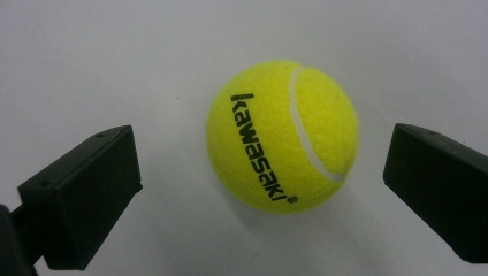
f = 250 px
> How far is the yellow tennis ball from me, looking through this camera?
8.2 centimetres
> Edge to edge, how wide is the yellow tennis ball?
5.8 centimetres
